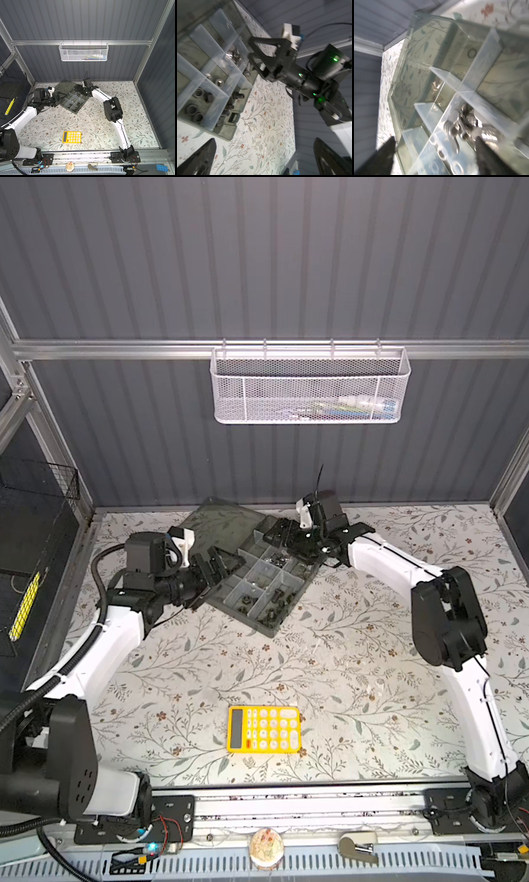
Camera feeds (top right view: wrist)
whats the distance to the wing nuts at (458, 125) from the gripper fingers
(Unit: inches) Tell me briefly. Close to 2.3 in.
